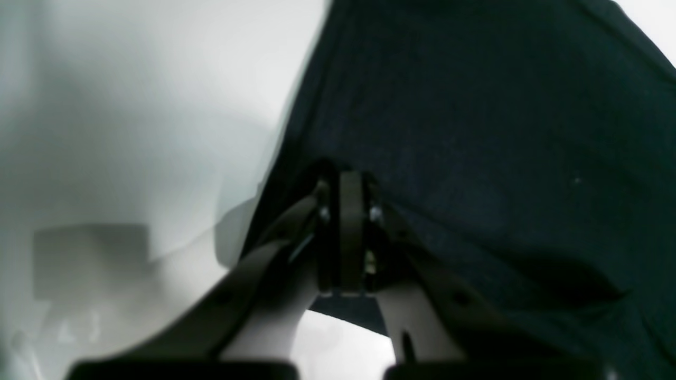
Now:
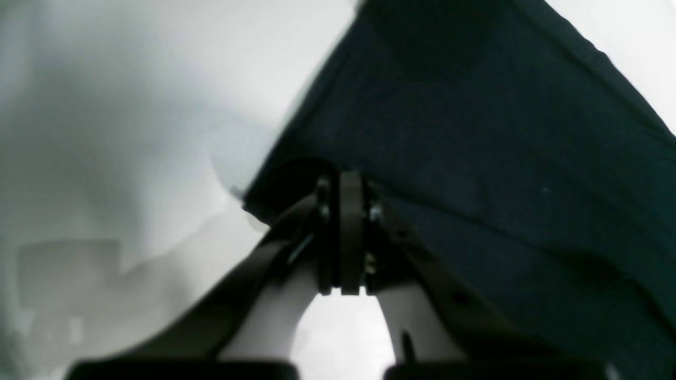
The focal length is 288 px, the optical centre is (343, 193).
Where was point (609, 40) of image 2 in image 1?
out of view
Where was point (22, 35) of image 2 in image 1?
out of view
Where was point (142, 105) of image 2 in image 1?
[49, 66]
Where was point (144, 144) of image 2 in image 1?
[58, 113]
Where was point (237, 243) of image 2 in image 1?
[186, 220]
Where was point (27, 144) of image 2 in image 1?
out of view
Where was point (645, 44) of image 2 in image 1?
out of view
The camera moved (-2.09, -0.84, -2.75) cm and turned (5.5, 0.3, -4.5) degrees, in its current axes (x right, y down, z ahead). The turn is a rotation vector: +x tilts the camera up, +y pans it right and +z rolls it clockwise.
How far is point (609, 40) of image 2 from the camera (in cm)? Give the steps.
In image 1: out of view, so can't triangulate
Depth by eye ≈ 30.1 cm
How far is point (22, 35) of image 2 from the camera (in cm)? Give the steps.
In image 1: out of view, so can't triangulate
Depth by eye ≈ 15.9 cm
